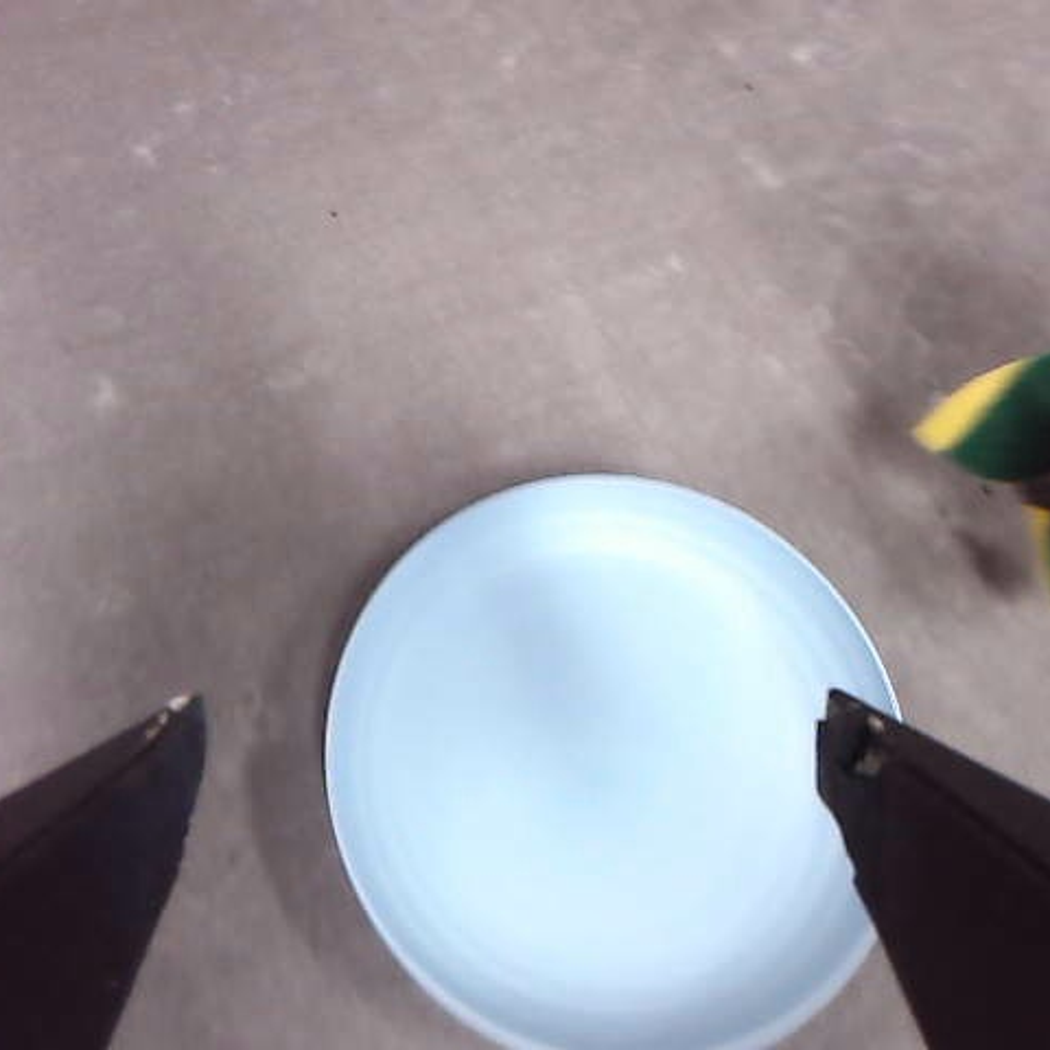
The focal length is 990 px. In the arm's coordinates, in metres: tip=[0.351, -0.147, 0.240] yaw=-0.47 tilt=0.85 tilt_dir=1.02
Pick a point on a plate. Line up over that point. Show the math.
Plate: pixel (591, 847)
Where the gripper would land: (456, 923)
Gap right in the picture ≈ 0.047 m
Gap up in the picture ≈ 0.024 m
Picture right, in the arm's axes = (cos(yaw), sin(yaw)) = (cos(-0.47), sin(-0.47)) = (0.892, -0.453)
Picture up, in the arm's axes = (-sin(yaw), cos(yaw)) = (0.453, 0.892)
Move = gap right * picture right + gap up * picture up = 0.047 * (0.892, -0.453) + 0.024 * (0.453, 0.892) = (0.053, 0.000) m
Target = tip + move = (0.351, -0.147) + (0.053, 0.000) = (0.404, -0.147) m
Length of the move = sqrt(0.053^2 + 0.000^2) = 0.053 m
Lined up before the move (within 0.02 m)? 0.053 >= 0.02, so no
